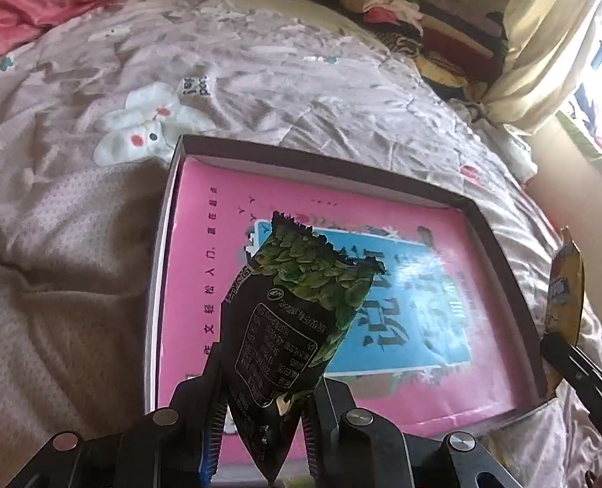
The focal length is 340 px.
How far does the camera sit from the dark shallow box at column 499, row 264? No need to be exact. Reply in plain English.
The dark shallow box at column 499, row 264 is at a depth of 29 cm.
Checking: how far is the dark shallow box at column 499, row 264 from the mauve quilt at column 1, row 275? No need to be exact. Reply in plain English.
As the crow flies, the dark shallow box at column 499, row 264 to the mauve quilt at column 1, row 275 is 40 cm.
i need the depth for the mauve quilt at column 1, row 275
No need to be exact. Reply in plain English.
From the lens, the mauve quilt at column 1, row 275 is about 14 cm away.
